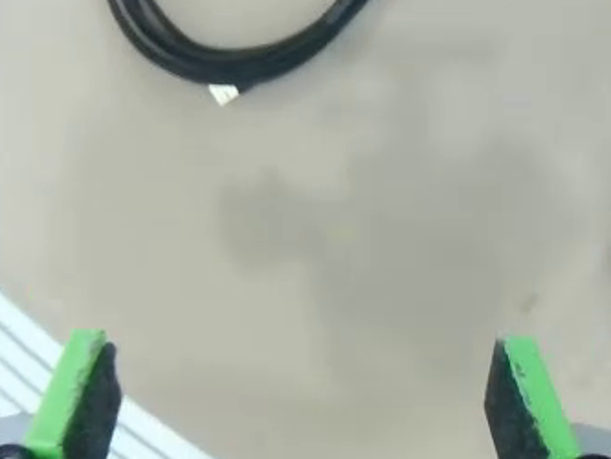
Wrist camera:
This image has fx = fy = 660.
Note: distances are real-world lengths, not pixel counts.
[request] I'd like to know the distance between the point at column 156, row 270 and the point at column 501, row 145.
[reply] Somewhere around 20.3 centimetres.
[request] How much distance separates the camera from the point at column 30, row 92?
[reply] Approximately 37.3 centimetres.
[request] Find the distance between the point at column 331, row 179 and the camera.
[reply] I'd estimate 35.6 centimetres.
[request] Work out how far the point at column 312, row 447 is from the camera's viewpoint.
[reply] 37.9 centimetres from the camera.
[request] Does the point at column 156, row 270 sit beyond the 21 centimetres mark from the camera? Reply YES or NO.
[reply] YES
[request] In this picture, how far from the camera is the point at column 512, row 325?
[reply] Estimated at 35.4 centimetres.
